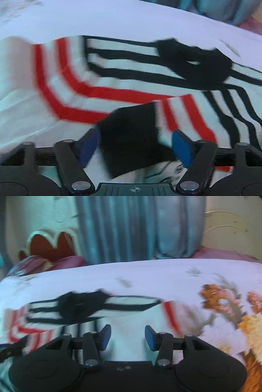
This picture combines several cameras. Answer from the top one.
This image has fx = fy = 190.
object width the black cuff at (132, 140) ... 2.4 inches
the black cuff at (132, 140) distance from lens ... 6.8 inches
the black collar at (194, 63) camera range ... 11.5 inches
